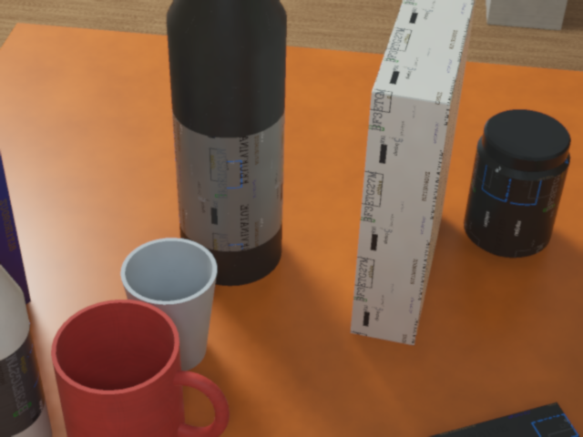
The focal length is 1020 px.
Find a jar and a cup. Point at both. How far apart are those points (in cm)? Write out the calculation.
Jar: pixel (516, 183), depth ≈ 83.7 cm
Cup: pixel (175, 280), depth ≈ 79.8 cm
Offset in the image plane ≈ 28.6 cm
Depth offset = 83.7 - 79.8 = 3.9 cm
Total distance = sqrt(offset in the image plane^2 + depth offset^2) = sqrt(28.6^2 + 3.9^2) = 28.9 cm
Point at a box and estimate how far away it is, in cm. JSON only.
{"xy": [408, 165], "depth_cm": 70.4}
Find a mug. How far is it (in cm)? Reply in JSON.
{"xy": [122, 361], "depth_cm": 75.0}
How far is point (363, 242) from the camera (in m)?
0.760
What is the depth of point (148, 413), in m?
0.672
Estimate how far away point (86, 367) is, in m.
0.735
